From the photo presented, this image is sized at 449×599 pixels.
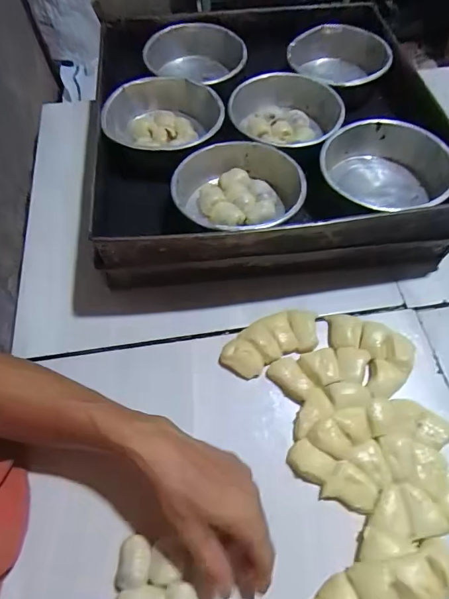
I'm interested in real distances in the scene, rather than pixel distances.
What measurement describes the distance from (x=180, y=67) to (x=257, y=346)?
51.8cm

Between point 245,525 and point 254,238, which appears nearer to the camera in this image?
point 245,525

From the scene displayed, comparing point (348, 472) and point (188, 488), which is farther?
point (348, 472)

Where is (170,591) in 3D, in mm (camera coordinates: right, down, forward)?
(-47, 255, 337)

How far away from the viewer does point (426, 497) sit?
372 mm

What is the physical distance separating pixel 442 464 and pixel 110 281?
0.419m

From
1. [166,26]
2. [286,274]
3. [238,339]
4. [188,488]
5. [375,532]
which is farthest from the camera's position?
[166,26]

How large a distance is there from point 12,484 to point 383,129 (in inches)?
24.03

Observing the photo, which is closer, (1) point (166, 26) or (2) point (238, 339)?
(2) point (238, 339)

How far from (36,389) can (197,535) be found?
0.185 metres

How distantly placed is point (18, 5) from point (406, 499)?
2117 mm

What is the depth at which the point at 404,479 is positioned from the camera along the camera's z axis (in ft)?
1.249

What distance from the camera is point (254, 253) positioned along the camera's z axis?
1.496ft

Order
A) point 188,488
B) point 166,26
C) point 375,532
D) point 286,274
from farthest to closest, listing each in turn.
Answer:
point 166,26
point 286,274
point 375,532
point 188,488

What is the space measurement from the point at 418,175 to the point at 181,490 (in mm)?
485

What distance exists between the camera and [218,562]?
316 mm

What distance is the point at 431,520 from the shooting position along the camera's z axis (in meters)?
0.363

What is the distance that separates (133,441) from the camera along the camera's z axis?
31.6cm

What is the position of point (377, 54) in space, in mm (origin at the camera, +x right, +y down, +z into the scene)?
(255, -410, 644)

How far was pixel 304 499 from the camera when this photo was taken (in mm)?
488

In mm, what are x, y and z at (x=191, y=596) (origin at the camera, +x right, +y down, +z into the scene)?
(-28, 257, 334)

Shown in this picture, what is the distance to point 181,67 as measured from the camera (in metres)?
0.666

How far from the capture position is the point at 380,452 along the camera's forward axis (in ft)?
1.293
